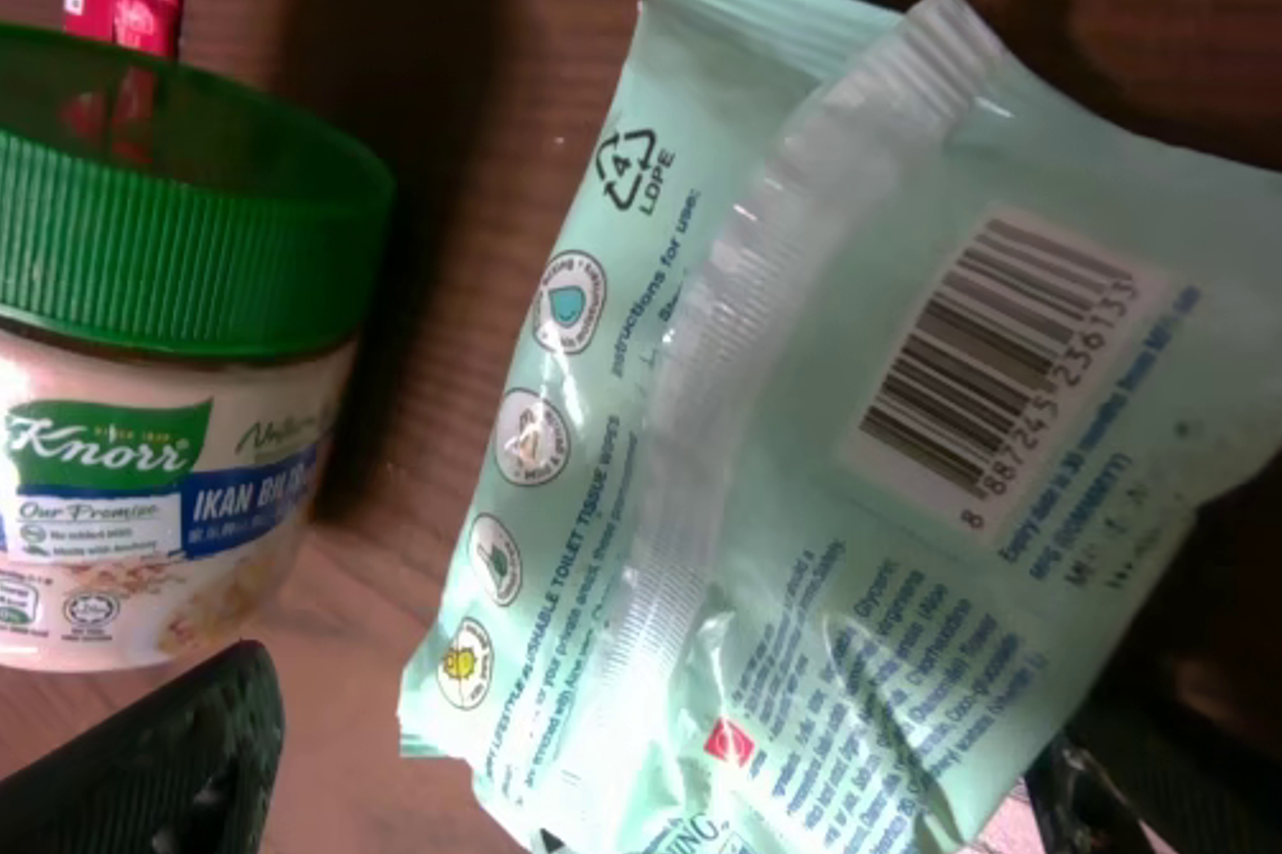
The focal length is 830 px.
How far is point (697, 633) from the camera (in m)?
0.09
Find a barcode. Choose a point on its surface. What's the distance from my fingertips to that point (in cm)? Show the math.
Where the fingertips would meet: pixel (633, 713), depth ≈ 9.5 cm
Barcode: pixel (1030, 312), depth ≈ 7.2 cm
Ahead = object depth - fingertip depth = 7.2 - 9.5 = -2.3 cm
Right of the fingertips ≈ 3.5 cm
Down from the fingertips ≈ -4.3 cm
Total distance = √(ahead² + right² + down²) = √((-2.3)² + 3.5² + (-4.3)²) = 6.0 cm
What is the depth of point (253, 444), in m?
0.12
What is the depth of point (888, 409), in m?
0.08
